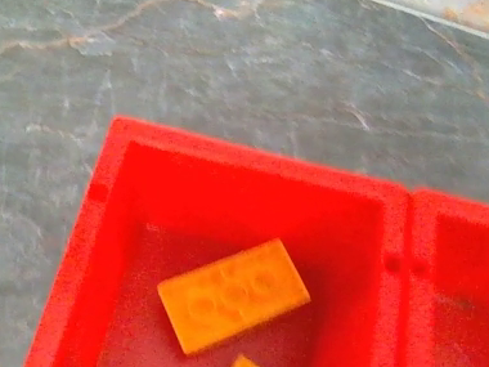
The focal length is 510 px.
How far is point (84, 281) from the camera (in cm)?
17.6
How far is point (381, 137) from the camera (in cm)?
30.1
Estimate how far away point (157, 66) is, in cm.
30.8
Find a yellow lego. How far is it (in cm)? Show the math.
Location: (225, 298)
Edges: (171, 320), (294, 267)
Apparent size = √((294 - 171)² + (320 - 267)²) = 134 px
Real size ≈ 6.0 cm
Distance from the camera = focal length · real size / apparent size = 510 · 6.0 / 134 = 22.8 cm
